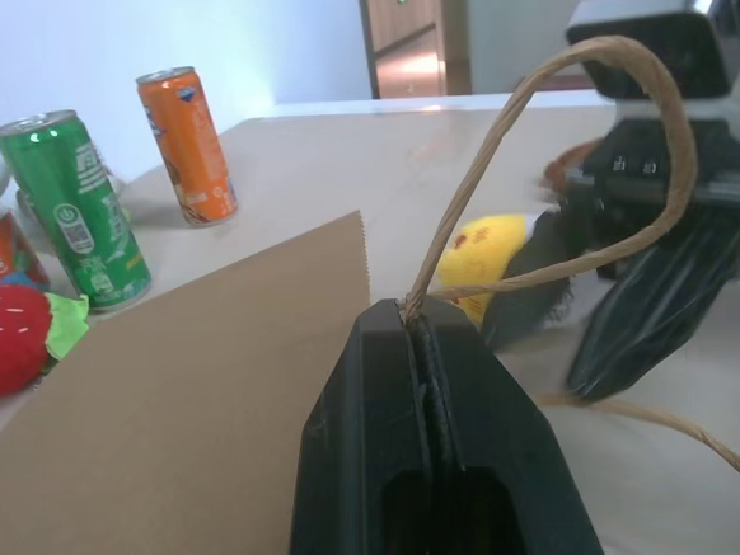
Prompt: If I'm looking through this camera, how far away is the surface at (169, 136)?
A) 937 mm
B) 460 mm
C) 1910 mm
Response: B

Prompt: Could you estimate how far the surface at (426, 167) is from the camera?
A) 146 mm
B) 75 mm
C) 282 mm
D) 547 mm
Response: D

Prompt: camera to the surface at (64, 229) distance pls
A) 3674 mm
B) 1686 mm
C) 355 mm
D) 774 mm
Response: C

